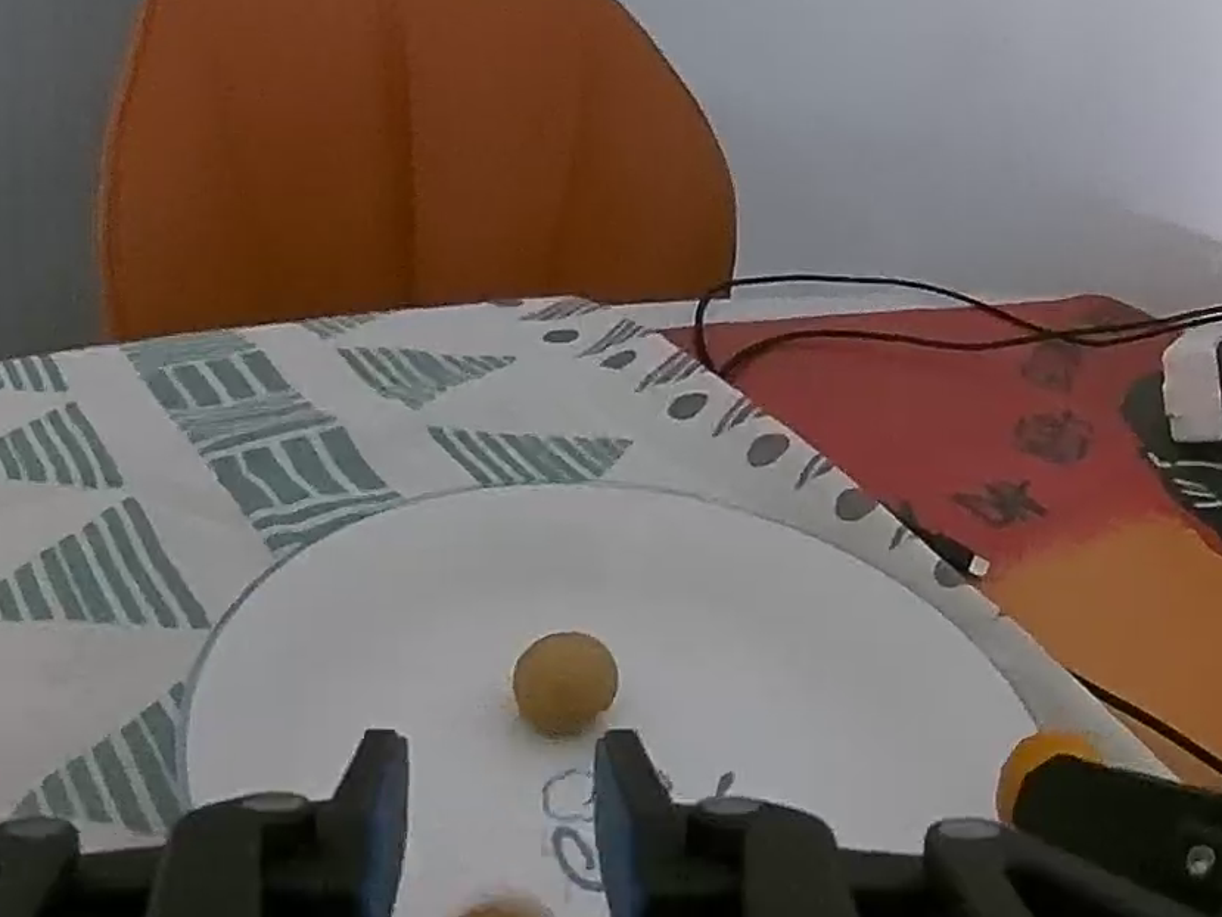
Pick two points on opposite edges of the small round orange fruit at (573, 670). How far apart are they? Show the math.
Physical span ≈ 2.8 cm
Opposite edges: (524, 720), (601, 643)
Apparent span = √((601 - 524)² + (720 - 643)²) = 109 px
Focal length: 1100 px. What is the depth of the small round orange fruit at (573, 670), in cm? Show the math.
Depth = focal length × physical span / apparent span = 1100 × 2.8 / 109 = 28.3 cm
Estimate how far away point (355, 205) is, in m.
0.728
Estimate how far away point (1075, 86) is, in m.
0.764
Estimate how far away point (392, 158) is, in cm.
74.6
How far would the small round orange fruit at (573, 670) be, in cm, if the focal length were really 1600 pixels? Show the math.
Depth = focal length × physical span / apparent span = 1600 × 2.8 / 109 = 41.1 cm
